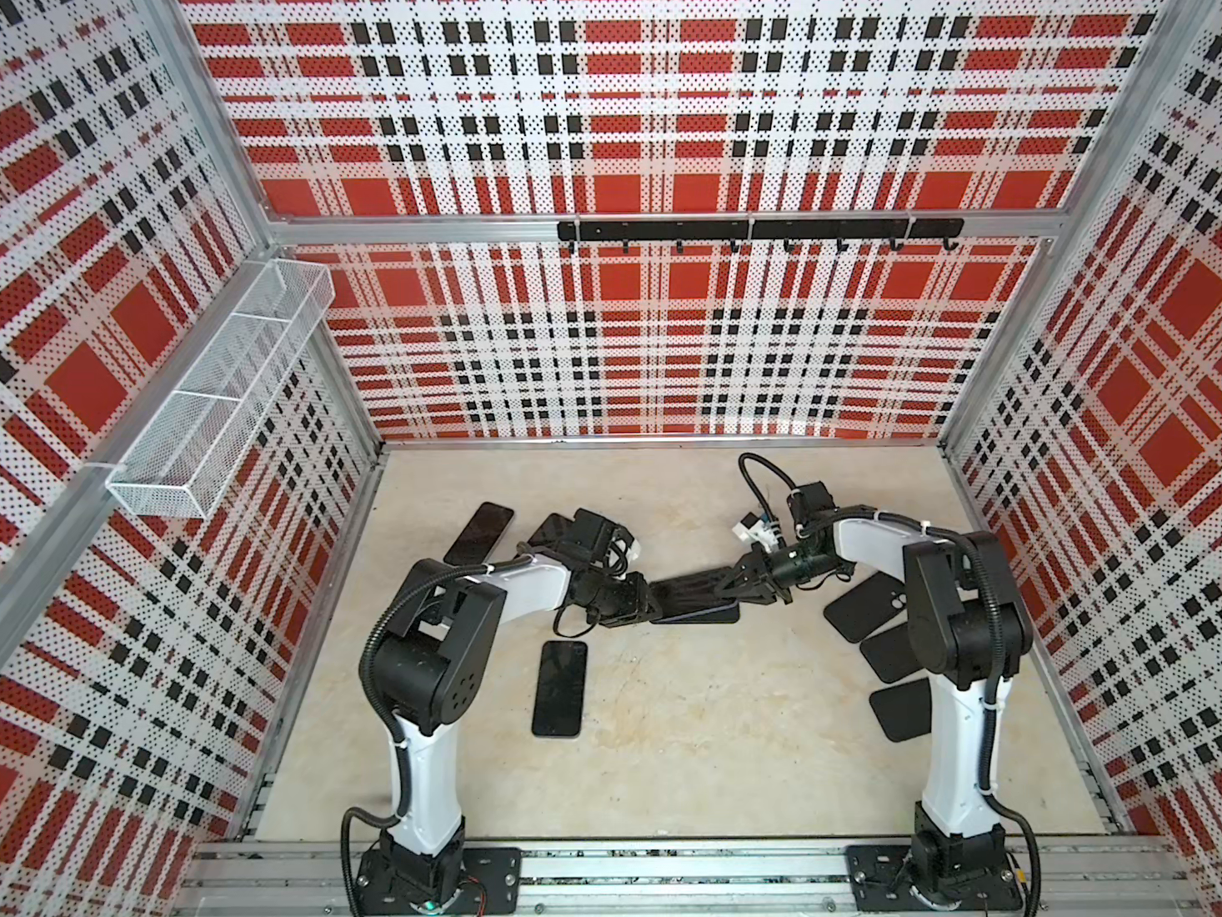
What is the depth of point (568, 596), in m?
0.753
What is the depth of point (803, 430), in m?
1.274
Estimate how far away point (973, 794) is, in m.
0.625
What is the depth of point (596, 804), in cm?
81.7
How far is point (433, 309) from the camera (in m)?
1.039
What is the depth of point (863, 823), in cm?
81.1
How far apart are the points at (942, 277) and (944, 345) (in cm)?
14.8
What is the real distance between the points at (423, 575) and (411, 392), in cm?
73.1
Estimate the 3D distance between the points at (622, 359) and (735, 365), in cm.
21.5
